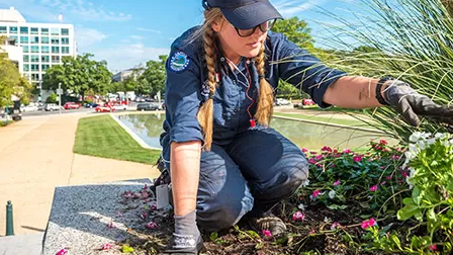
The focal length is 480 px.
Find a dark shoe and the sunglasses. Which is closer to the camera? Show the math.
Dark shoe: at (268, 224), depth ≈ 151.0 cm
Sunglasses: at (253, 29), depth ≈ 137.2 cm
Depths: 137.2 < 151.0
Closer to the camera: sunglasses
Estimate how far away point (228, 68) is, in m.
1.529
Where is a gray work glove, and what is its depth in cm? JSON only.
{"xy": [427, 109], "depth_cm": 114.4}
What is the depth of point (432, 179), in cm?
88.4
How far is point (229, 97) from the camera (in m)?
1.533
